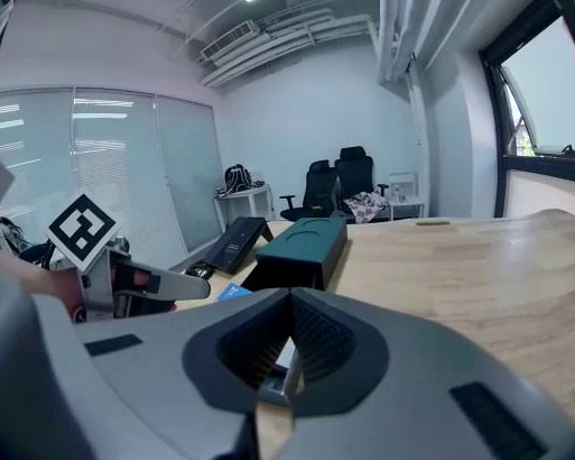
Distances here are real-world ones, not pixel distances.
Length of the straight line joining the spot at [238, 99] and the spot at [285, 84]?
About 0.96 meters.
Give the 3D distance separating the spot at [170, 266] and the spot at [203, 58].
About 3.60 meters.
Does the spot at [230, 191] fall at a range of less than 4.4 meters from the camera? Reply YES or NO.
YES.
